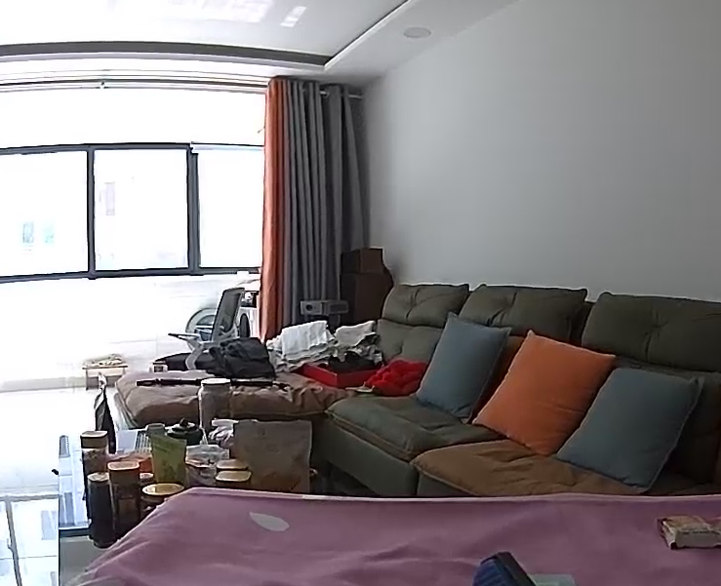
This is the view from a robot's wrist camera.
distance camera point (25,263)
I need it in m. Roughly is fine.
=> Approx. 4.2 metres
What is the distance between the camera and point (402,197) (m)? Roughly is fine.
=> Approx. 3.5 metres
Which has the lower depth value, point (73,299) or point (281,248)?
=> Point (281,248)
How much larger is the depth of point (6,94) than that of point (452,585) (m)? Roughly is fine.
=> Approx. 3.0 metres
